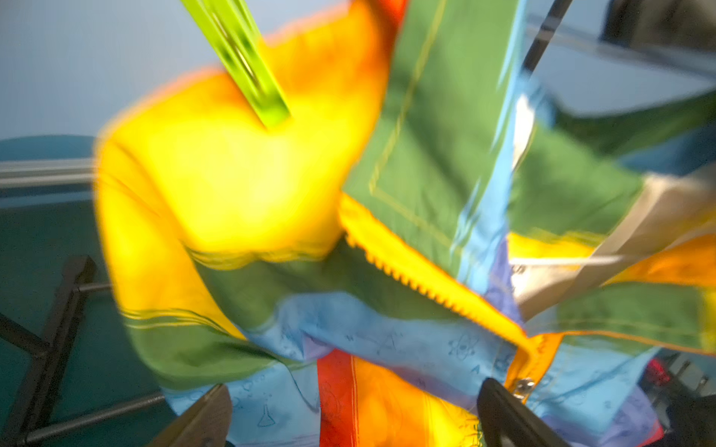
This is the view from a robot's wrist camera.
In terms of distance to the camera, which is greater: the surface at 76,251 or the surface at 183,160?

The surface at 76,251

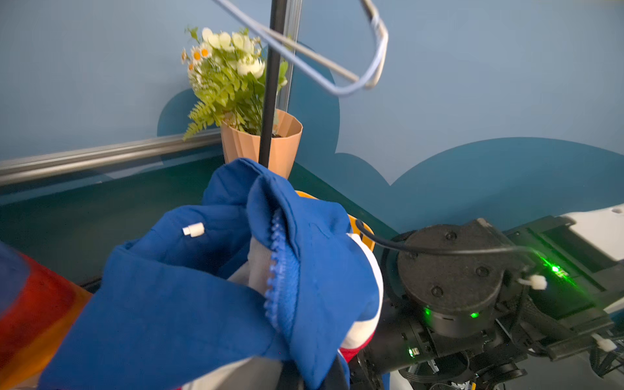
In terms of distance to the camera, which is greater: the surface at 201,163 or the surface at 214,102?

The surface at 201,163

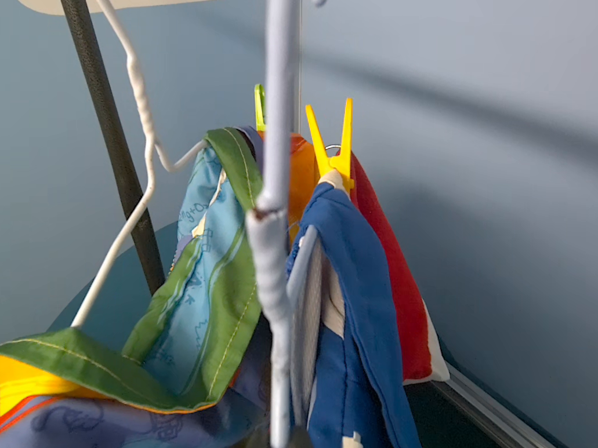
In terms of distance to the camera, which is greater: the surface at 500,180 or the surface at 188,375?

The surface at 500,180

